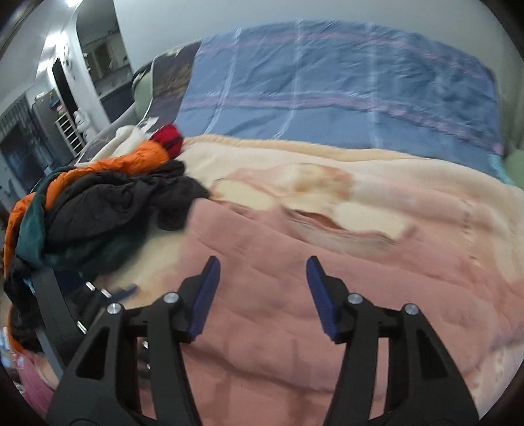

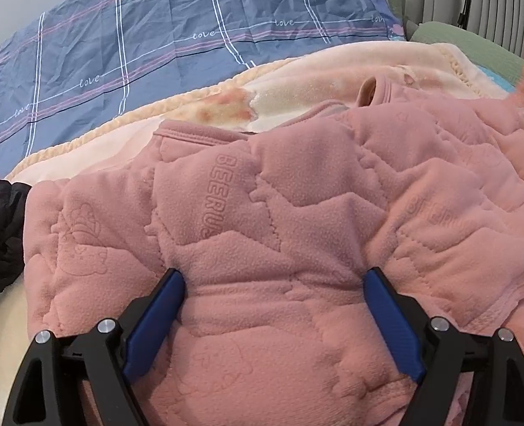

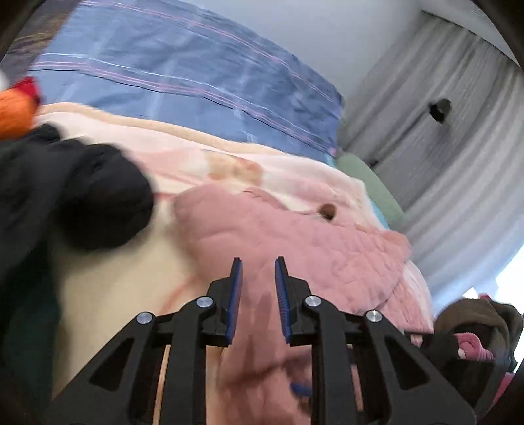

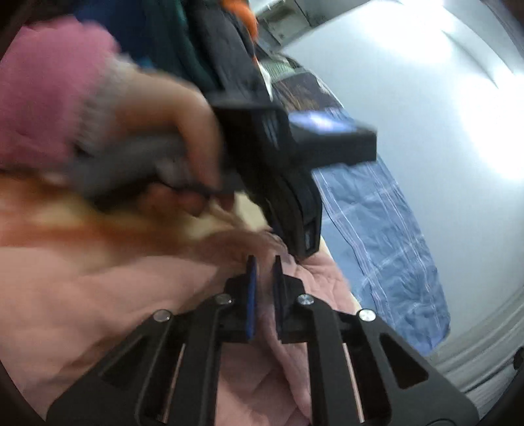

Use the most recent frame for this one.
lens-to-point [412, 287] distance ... 77.2 cm.
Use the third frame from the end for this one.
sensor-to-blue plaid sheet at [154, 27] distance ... 59.0 cm.
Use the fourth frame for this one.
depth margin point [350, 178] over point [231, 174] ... 81.7 cm.
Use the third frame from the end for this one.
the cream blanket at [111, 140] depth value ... 36.5 cm.
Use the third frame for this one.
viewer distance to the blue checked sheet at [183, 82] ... 58.9 cm.
